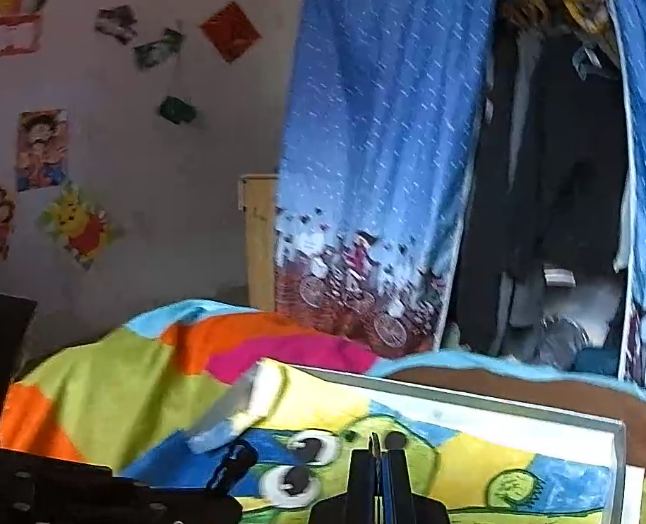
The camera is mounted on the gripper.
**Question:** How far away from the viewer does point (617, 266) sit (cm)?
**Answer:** 88.7

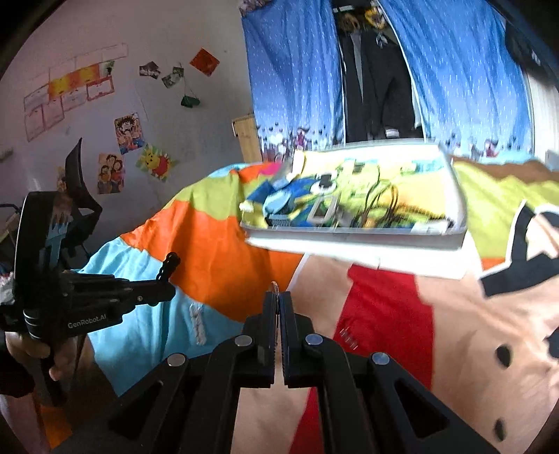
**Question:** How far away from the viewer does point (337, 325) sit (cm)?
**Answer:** 22.9

